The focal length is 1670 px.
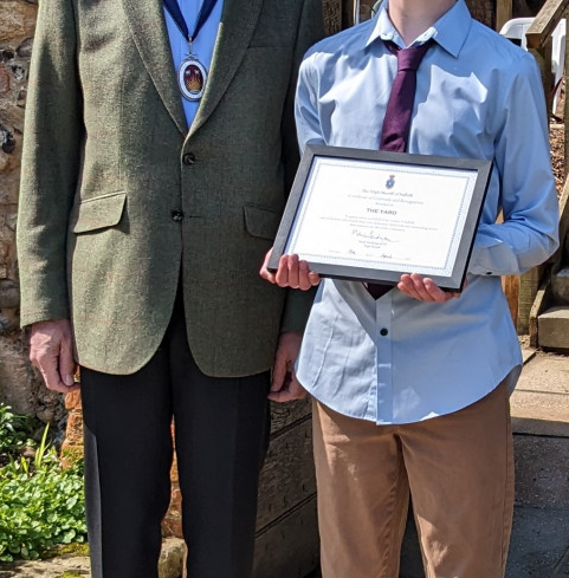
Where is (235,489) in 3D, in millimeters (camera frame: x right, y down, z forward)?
(-104, 427, 3568)

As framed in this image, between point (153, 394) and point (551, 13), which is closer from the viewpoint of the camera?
point (153, 394)

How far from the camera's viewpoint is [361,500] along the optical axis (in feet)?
10.7

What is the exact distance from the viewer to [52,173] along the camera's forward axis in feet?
11.6

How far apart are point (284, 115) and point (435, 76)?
45 cm

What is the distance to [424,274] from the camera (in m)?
3.00

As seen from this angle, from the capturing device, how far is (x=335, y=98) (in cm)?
329

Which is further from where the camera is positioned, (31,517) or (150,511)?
(31,517)

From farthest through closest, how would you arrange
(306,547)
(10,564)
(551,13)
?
(551,13) → (306,547) → (10,564)

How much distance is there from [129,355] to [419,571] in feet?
7.31

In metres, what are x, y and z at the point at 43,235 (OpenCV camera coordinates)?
(-0.51, -0.11, 3.53)

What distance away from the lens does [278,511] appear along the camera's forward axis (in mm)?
4870

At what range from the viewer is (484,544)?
320cm

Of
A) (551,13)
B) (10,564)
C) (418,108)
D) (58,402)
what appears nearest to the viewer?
(418,108)

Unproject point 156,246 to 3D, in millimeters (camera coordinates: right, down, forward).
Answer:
(-265, -88, 3450)

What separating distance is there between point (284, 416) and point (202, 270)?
1.52 m

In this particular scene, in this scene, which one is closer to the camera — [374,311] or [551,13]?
[374,311]

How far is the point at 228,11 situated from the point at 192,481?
3.30ft

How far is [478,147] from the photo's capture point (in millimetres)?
3178

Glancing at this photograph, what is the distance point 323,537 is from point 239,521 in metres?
0.29

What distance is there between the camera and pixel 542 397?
788 centimetres

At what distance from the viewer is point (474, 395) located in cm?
313

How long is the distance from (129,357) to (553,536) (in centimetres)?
270
